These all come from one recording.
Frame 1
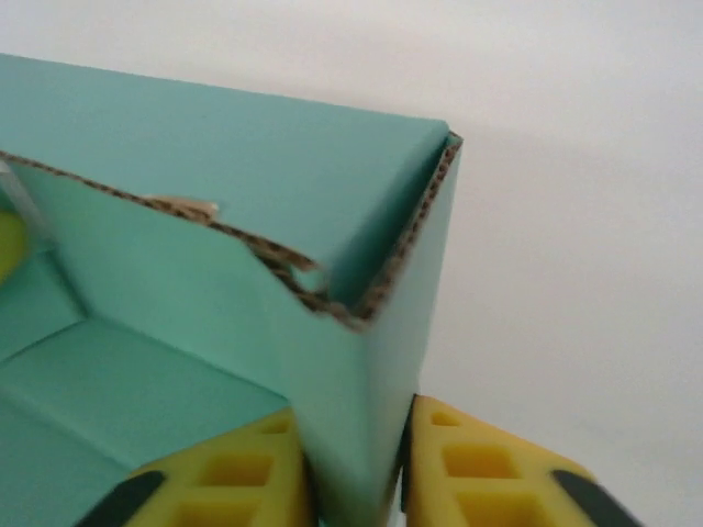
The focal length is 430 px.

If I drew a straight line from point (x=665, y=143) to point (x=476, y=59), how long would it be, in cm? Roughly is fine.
Around 13 centimeters
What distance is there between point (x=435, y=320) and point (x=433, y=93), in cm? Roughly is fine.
Around 15 centimeters
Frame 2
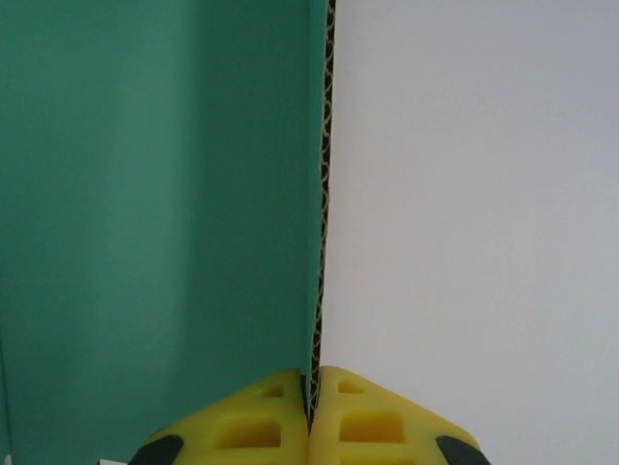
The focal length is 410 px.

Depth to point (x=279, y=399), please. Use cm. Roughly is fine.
Around 8 centimeters
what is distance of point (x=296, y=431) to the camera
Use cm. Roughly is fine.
Around 7 centimeters
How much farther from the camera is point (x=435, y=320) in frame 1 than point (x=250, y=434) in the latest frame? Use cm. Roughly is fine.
15 centimeters
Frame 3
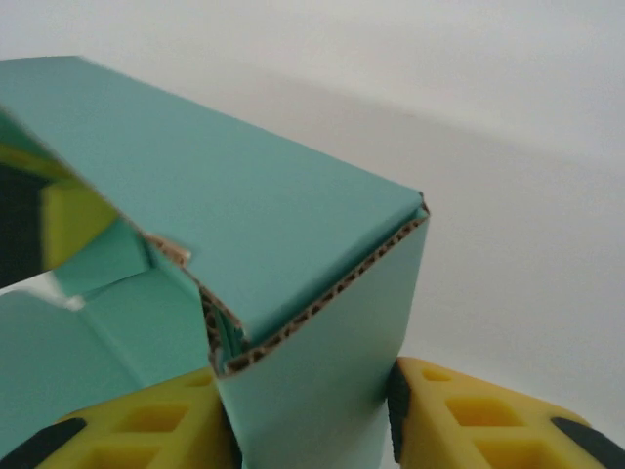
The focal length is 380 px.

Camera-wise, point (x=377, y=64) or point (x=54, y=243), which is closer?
Point (x=54, y=243)
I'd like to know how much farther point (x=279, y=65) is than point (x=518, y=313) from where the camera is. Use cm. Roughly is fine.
Around 12 centimeters
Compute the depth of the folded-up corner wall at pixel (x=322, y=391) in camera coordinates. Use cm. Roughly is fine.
Around 7 centimeters
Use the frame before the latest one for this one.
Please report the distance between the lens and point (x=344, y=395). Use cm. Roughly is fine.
Around 8 centimeters
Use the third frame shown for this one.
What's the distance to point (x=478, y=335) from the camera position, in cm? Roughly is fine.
Around 21 centimeters
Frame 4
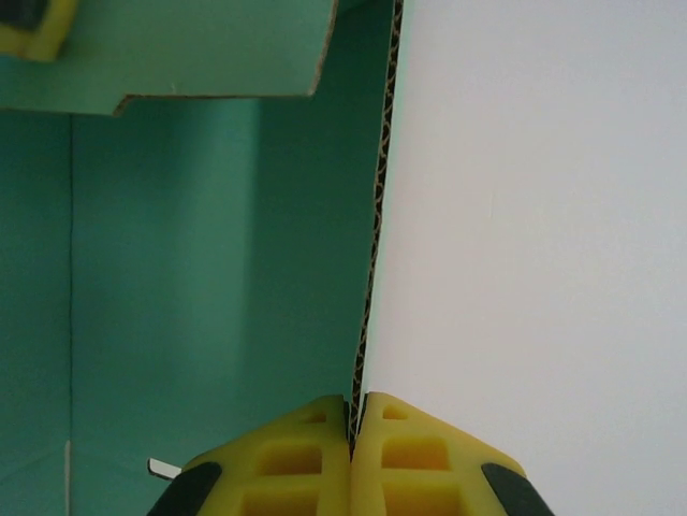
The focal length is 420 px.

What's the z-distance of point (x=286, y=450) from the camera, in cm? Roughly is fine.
Around 7 centimeters
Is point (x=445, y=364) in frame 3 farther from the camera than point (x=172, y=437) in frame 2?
Yep
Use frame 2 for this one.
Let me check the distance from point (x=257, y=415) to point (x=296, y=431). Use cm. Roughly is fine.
Around 1 centimeter
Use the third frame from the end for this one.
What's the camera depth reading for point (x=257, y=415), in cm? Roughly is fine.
Around 7 centimeters
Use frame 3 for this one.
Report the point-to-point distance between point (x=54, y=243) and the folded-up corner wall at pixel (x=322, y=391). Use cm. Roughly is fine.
Around 12 centimeters
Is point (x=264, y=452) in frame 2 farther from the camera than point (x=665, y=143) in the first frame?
Nope
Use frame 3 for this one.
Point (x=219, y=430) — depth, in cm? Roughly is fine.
Around 7 centimeters
